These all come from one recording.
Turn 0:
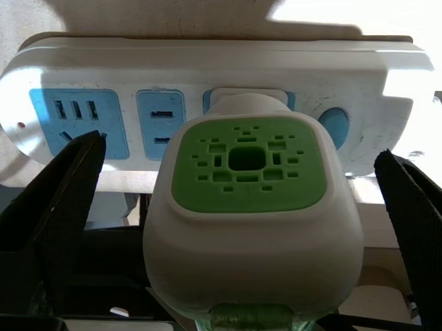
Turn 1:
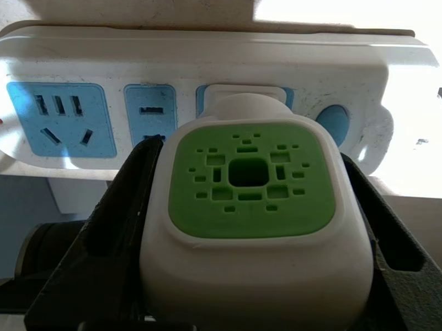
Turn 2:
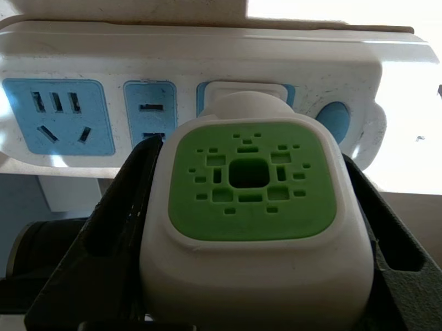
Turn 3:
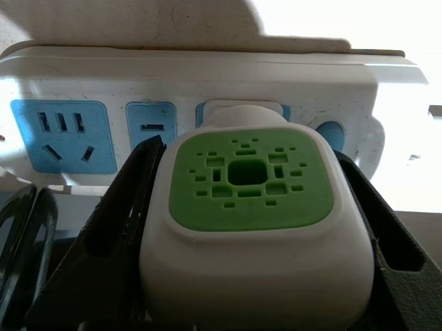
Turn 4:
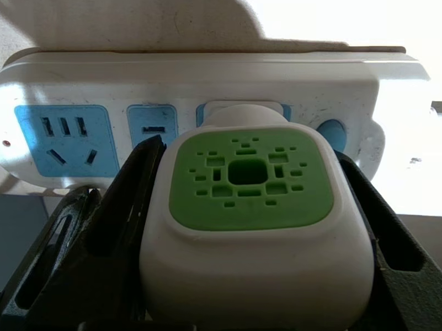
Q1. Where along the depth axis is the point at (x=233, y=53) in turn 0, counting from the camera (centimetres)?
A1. approx. 12.7 cm

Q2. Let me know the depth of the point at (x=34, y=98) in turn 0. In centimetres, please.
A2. approx. 12.7 cm

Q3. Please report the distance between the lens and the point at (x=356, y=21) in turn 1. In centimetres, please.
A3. approx. 13.2 cm

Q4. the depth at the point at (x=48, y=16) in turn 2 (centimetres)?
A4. approx. 12.6 cm

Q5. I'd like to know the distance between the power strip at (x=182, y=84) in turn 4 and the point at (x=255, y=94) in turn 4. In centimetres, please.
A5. approx. 2.6 cm

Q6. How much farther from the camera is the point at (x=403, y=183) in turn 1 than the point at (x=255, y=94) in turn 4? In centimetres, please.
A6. 5.7 cm

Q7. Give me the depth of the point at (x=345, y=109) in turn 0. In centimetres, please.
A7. approx. 13.1 cm

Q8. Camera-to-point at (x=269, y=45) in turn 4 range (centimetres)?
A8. approx. 13.7 cm

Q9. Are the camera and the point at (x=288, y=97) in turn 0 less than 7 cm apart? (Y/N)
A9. N

